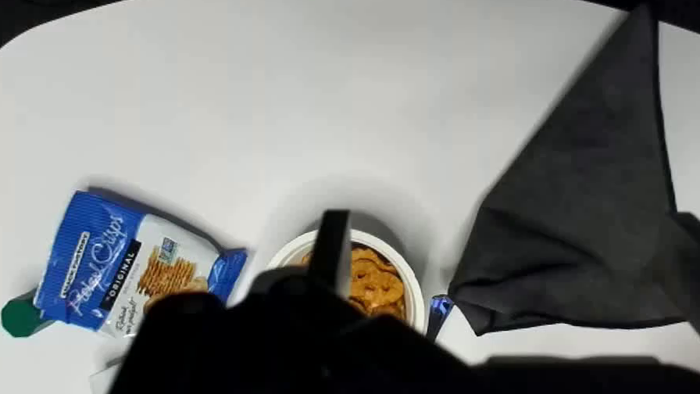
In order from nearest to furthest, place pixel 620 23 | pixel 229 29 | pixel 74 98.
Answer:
pixel 620 23 → pixel 229 29 → pixel 74 98

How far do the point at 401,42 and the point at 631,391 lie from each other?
0.487m

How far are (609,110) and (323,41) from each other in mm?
278

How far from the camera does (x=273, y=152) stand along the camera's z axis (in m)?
0.580

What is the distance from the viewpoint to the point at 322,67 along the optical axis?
55.8cm

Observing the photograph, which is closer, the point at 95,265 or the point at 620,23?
the point at 620,23

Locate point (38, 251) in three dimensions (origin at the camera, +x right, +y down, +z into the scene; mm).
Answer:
(-329, 57, 641)

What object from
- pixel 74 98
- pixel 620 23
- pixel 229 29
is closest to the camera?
pixel 620 23

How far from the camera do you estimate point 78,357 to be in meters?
0.653

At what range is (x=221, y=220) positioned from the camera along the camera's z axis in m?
0.601

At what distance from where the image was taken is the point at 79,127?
0.612 metres

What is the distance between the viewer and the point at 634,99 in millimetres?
506

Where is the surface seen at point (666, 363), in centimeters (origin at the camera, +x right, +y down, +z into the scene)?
(31.0, 16.3, 54.9)

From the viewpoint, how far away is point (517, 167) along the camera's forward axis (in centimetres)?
53.5

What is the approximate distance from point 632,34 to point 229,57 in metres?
0.382

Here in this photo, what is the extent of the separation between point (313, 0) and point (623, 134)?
32.0cm

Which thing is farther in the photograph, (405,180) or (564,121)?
(405,180)

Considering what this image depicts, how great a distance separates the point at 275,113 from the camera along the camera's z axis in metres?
0.573

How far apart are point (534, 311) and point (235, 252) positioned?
29.7 cm

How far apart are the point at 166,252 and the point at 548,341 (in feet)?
1.279

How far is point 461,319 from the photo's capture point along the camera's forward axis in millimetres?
575

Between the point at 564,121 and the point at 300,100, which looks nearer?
the point at 564,121

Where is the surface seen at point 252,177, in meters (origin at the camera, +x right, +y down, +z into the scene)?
(-0.097, -0.020, 0.588)
